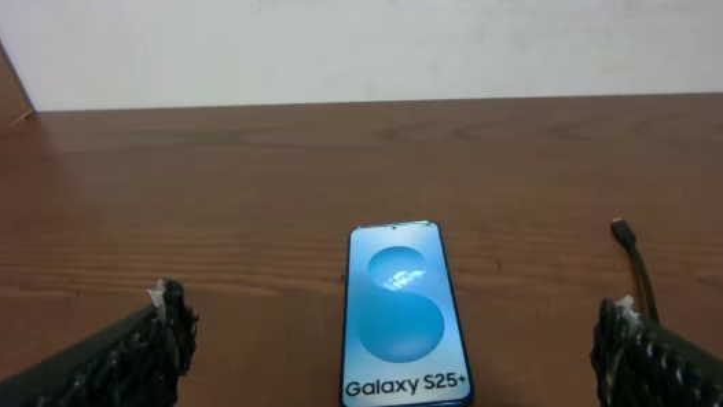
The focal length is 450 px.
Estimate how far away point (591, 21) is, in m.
0.56
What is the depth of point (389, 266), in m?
0.33
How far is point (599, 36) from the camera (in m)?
0.57
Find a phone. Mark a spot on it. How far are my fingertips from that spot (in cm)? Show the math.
Where the fingertips would meet: pixel (391, 329), depth ≈ 9.5 cm
Phone: pixel (407, 376), depth ≈ 25.5 cm
Ahead = object depth − fingertip depth = 25.5 − 9.5 = 16.0 cm
Right of the fingertips ≈ 0.7 cm
Down from the fingertips ≈ 8.3 cm
Total distance = √(ahead² + right² + down²) = √(16.0² + 0.7² + 8.3²) = 18.0 cm
